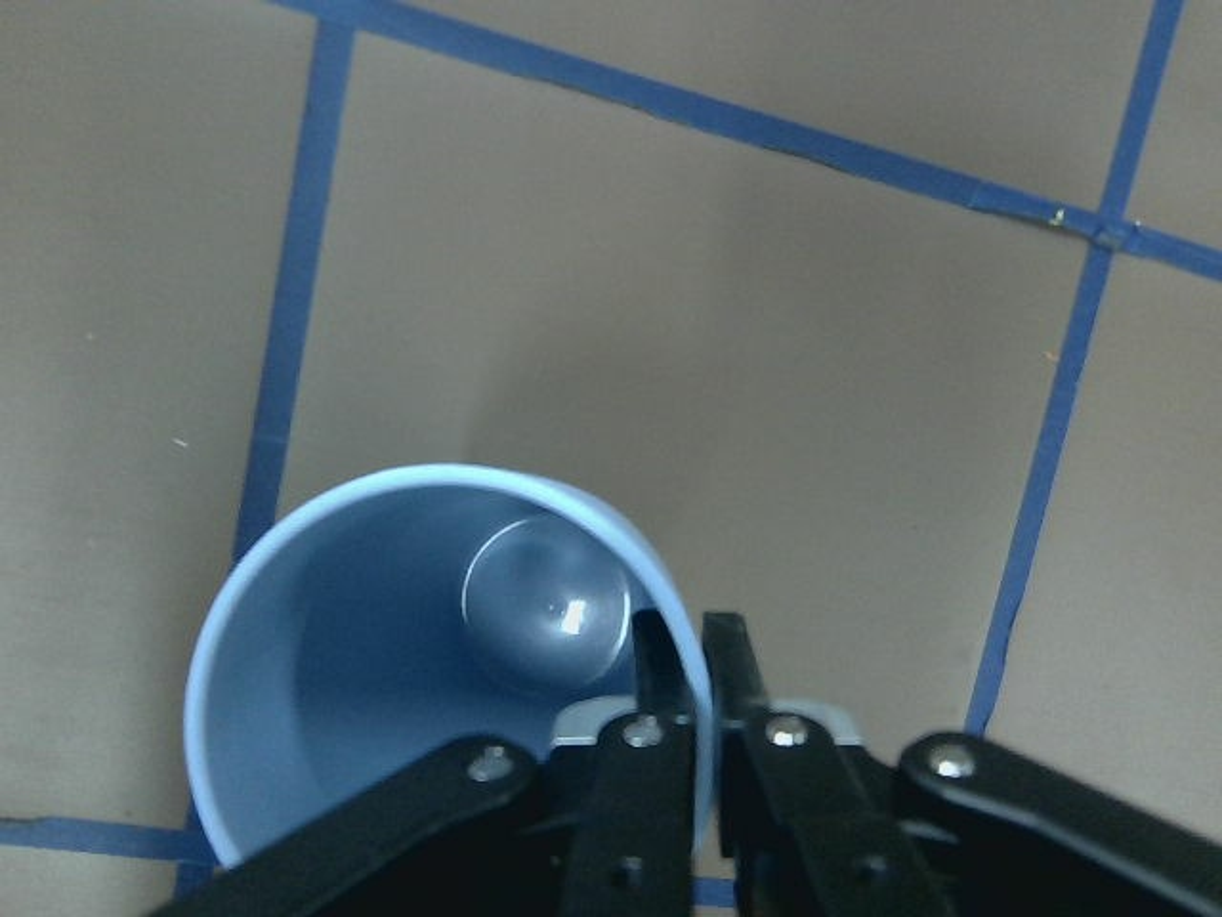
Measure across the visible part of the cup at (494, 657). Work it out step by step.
True size: about 8.5 cm
Edges: (190, 671), (699, 649)
Size in the image = sqrt((699 - 190)^2 + (671 - 649)^2) = 509 px
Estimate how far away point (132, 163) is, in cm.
23.1
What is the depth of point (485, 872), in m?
0.10
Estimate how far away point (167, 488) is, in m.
0.24
